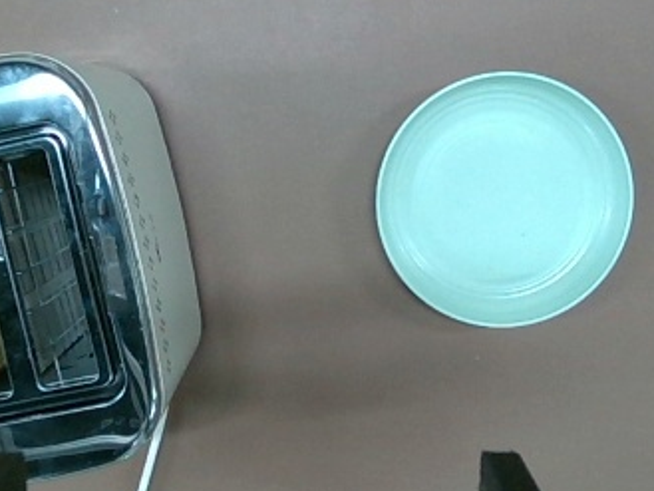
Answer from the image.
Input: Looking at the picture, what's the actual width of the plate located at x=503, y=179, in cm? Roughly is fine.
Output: That'd be about 20 cm.
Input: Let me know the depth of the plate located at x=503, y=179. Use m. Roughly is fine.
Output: Somewhere near 0.61 m.
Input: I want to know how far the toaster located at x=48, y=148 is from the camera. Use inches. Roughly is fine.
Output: 17 in, roughly.
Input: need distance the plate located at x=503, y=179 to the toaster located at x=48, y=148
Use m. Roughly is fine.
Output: My estimate is 0.35 m.
